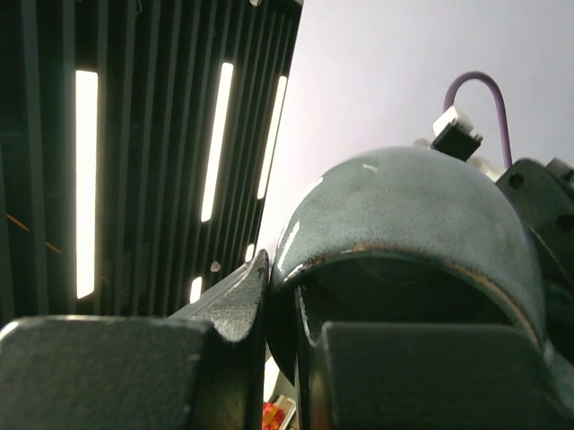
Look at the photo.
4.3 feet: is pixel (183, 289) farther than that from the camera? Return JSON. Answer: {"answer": true}
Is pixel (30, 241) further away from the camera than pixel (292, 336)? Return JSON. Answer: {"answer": true}
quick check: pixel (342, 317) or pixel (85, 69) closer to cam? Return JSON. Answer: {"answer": "pixel (342, 317)"}
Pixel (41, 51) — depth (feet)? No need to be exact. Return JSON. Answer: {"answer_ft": 4}
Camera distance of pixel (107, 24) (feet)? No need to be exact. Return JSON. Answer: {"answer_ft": 5}
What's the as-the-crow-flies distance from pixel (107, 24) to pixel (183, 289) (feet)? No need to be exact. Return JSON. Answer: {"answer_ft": 5}
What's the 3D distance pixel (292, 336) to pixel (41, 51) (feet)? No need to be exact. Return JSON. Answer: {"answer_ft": 6}
